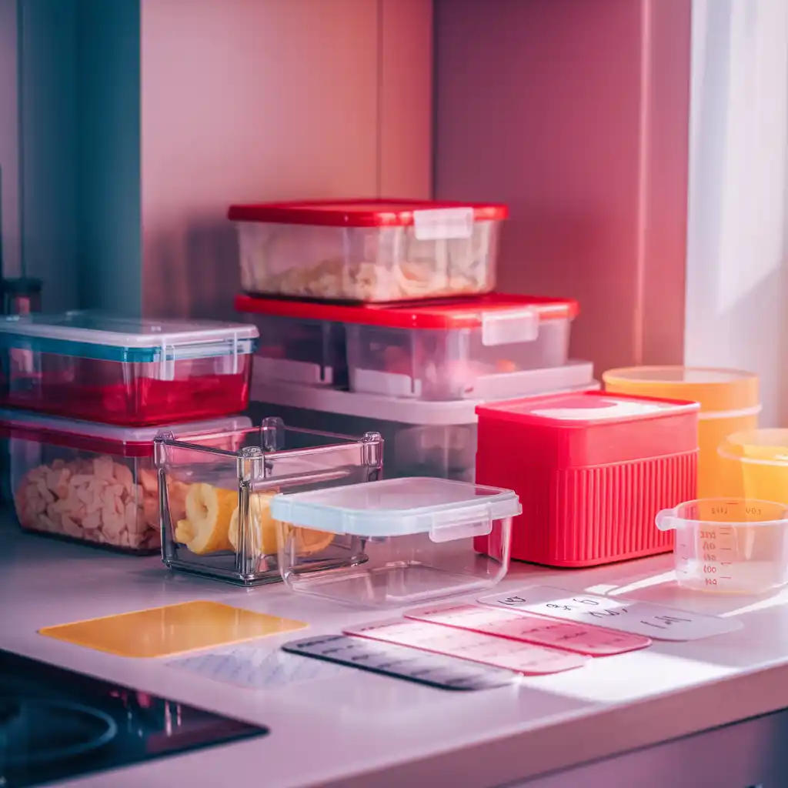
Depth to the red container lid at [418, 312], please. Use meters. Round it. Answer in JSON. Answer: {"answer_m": 1.6}
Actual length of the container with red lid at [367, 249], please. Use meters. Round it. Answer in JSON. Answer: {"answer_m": 0.2}
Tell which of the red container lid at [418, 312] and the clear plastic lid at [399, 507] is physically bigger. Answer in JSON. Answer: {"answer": "red container lid"}
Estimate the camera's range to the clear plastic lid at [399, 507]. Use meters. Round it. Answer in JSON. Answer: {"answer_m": 1.5}
